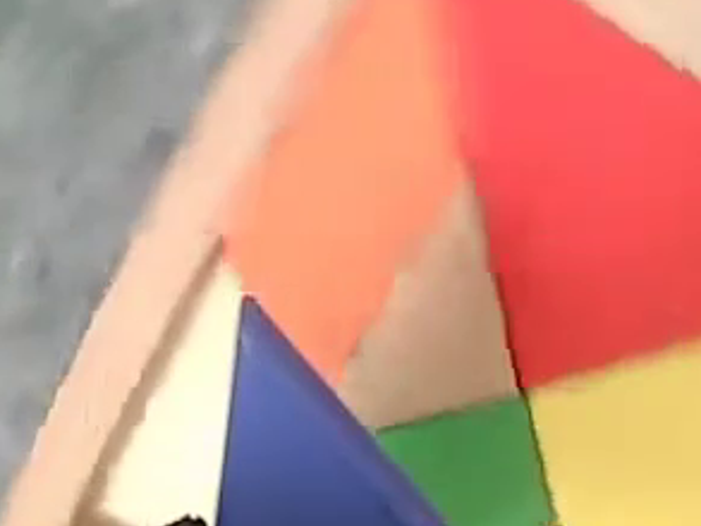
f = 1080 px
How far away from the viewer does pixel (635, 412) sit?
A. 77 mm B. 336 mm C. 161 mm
C.

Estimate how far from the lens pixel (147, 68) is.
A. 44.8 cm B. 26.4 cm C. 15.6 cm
C.

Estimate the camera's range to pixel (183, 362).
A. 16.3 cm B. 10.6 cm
A.

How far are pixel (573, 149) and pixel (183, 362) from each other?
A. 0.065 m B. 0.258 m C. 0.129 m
A.

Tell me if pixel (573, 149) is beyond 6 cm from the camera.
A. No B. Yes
B.

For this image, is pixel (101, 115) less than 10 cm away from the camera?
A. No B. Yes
A.

